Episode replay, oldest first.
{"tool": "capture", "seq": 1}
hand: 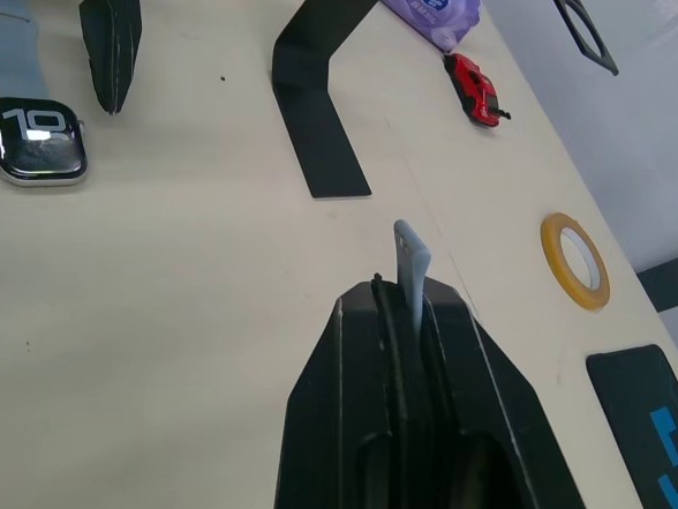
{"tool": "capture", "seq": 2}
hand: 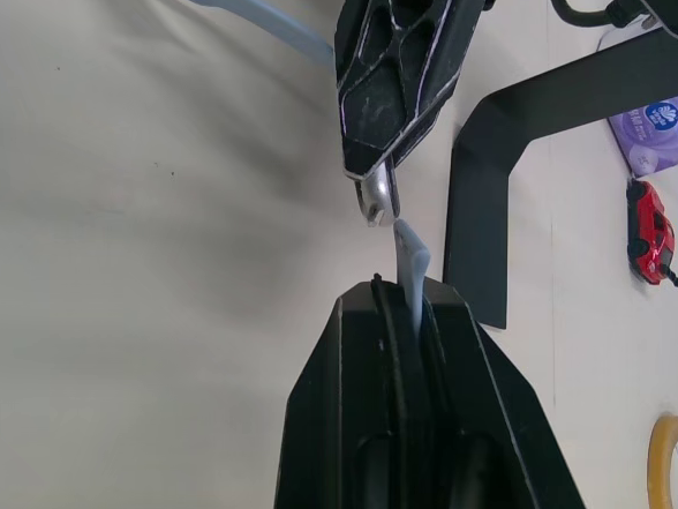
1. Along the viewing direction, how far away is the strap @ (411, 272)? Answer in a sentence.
Its depth is about 7.4 centimetres.
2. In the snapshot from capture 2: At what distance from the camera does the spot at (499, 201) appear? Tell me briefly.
Somewhere near 26.2 centimetres.
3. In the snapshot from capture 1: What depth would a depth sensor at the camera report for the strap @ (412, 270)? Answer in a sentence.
Its depth is about 7.3 centimetres.
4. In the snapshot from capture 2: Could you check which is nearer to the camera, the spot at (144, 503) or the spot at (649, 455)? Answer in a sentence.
The spot at (144, 503) is the nearer one.
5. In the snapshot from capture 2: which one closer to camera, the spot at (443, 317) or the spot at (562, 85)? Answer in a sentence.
I'd say the spot at (443, 317).
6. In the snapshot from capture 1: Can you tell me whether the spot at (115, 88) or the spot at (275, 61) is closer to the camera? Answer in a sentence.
The closer one is the spot at (115, 88).
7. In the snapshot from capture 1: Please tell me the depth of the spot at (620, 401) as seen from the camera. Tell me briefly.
42.1 centimetres, roughly.
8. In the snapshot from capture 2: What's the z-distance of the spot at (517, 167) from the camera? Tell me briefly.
28.7 centimetres.
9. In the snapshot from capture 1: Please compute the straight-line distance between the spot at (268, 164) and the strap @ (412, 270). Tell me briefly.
Around 22.7 centimetres.
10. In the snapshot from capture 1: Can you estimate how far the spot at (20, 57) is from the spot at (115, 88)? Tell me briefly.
Estimated: 5.5 centimetres.
